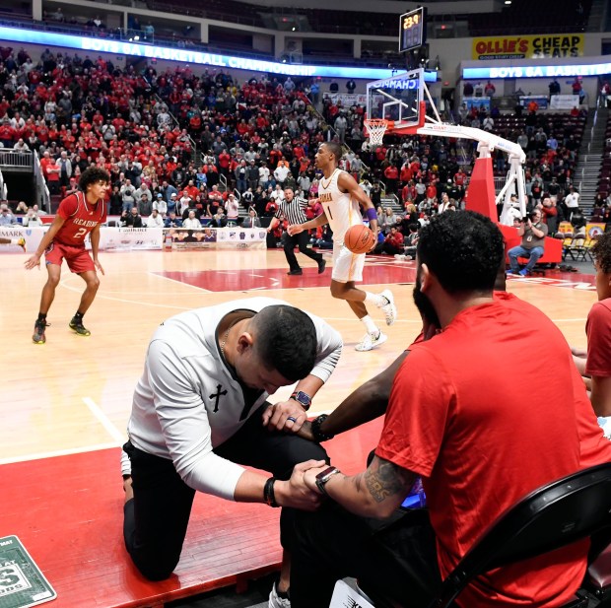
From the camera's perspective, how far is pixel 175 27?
113ft

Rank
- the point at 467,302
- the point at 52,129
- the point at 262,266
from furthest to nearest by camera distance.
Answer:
the point at 52,129
the point at 262,266
the point at 467,302

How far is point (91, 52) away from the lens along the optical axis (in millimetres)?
30219

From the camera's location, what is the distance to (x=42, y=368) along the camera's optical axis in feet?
18.6

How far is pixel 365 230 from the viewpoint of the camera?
6.39m

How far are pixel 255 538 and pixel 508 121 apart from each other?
1268 inches

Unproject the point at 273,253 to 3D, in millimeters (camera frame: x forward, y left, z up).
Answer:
(17438, 826, 1296)

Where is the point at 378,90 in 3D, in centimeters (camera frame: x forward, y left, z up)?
(1714, -186, 542)

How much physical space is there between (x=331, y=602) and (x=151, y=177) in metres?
19.8

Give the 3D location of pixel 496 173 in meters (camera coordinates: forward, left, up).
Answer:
(27.12, -7.65, 5.22)

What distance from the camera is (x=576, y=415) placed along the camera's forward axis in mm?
1782

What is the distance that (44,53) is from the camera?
27.1 metres

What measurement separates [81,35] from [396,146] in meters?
14.3

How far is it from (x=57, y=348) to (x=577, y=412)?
5468 mm

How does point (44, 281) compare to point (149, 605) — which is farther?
point (44, 281)

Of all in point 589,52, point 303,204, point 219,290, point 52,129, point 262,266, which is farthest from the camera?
point 589,52

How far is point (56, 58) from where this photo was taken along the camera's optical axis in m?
27.1

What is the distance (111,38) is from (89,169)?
26.1 m

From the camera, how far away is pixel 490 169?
1293 centimetres

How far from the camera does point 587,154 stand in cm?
2981

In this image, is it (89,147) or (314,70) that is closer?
(89,147)

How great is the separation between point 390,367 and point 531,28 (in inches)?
1495
